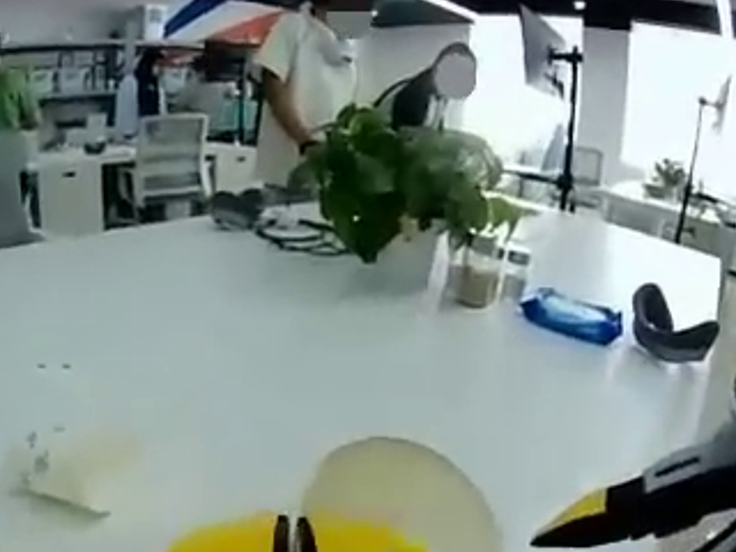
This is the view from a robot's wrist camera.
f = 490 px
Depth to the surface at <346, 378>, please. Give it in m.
0.562 m, roughly.
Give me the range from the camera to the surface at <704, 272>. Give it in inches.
It's roughly 49.1 in from the lens.
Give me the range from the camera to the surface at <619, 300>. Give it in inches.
36.2 in, roughly.
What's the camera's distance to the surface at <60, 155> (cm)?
I'd estimate 262.1 cm.
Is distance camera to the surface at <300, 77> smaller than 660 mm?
No.
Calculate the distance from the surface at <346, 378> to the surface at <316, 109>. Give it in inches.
Around 52.8 in.
